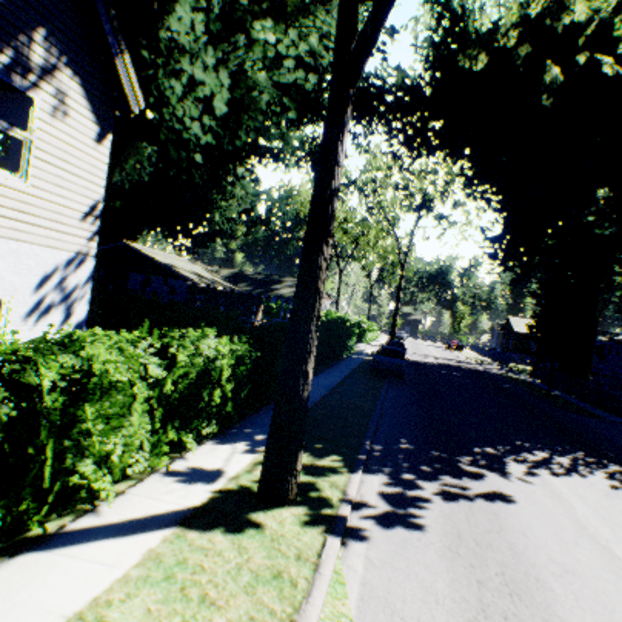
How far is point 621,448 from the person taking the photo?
1622 centimetres

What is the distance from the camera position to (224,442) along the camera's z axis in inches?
409

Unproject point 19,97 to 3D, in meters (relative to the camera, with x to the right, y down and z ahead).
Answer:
(-6.25, -4.58, 11.52)

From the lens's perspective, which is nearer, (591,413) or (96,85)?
(96,85)

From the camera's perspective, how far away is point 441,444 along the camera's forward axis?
526 inches

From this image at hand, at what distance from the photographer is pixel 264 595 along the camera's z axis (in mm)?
5123

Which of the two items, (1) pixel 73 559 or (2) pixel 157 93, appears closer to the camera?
(1) pixel 73 559

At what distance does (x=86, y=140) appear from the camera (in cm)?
1055

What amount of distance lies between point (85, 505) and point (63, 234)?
5.73 metres

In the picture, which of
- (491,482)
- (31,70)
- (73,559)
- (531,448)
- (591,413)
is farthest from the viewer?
(591,413)

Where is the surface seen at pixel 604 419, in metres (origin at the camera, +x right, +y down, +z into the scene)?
(14.34, 5.31, 22.64)

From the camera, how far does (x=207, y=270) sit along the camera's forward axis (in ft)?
159

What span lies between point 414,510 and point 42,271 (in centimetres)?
819

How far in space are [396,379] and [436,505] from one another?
60.7 ft

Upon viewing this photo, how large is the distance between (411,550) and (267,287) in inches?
1684

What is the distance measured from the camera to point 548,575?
21.3ft

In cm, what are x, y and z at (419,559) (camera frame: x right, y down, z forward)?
(152, 345, 653)

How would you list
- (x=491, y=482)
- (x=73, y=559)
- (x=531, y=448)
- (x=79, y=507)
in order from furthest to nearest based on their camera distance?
(x=531, y=448)
(x=491, y=482)
(x=79, y=507)
(x=73, y=559)

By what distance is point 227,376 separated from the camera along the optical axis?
35.3ft

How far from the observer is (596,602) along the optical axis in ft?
19.4

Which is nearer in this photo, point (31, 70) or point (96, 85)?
point (31, 70)

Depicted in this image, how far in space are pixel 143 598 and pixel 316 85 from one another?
101 ft

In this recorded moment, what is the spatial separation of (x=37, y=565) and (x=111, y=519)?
1.23 m
